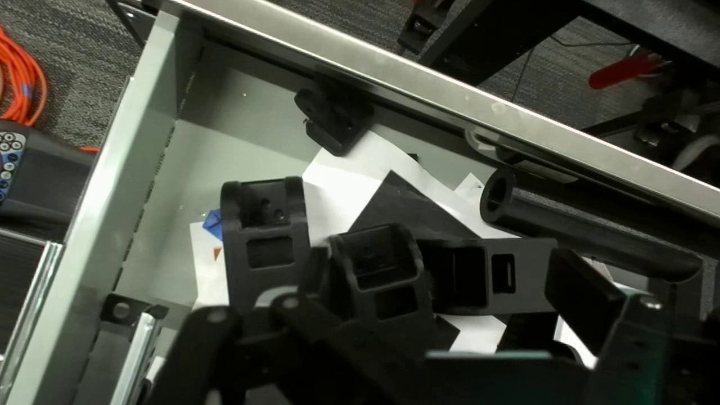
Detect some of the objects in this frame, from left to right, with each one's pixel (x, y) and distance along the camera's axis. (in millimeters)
1. orange cable: [24, 75]; 838 mm
2. black remote control: [43, 178]; 797 mm
3. black plastic bracket: [121, 310]; 225 mm
4. metal drawer: [207, 103]; 258 mm
5. white paper sheet: [211, 277]; 252 mm
6. blue plastic piece: [212, 223]; 252 mm
7. black plastic bracket: [266, 246]; 218 mm
8. white paper sheet: [337, 189]; 270 mm
9. black plastic bracket: [338, 116]; 262 mm
10. black plastic bracket: [377, 278]; 219 mm
11. black plastic bracket: [426, 17]; 316 mm
12. white paper sheet: [471, 189]; 293 mm
13. black plastic bracket: [472, 277]; 246 mm
14. white paper sheet: [482, 334]; 288 mm
15. black plastic tube: [601, 227]; 271 mm

